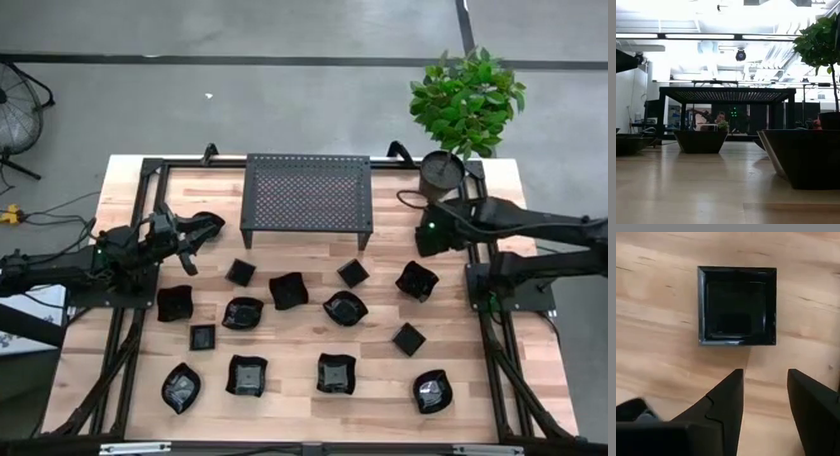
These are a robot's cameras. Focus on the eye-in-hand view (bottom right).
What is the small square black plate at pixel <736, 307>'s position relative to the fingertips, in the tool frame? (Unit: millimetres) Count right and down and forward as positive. -21, -21, +80
